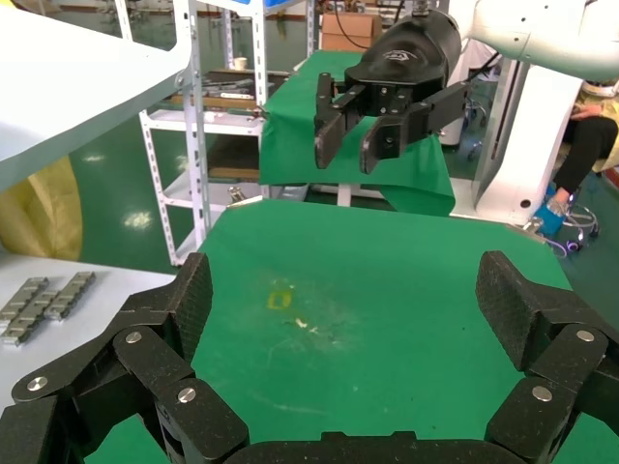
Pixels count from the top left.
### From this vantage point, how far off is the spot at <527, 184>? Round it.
~1.9 m.

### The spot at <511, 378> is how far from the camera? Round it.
~0.5 m.

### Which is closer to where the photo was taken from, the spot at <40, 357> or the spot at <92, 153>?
The spot at <40, 357>.

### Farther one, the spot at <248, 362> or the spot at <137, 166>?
The spot at <137, 166>.

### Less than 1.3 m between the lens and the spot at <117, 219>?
Nope.

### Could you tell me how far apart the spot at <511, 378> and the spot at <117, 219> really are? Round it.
~2.1 m.

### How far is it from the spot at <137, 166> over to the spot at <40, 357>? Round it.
~2.2 m.

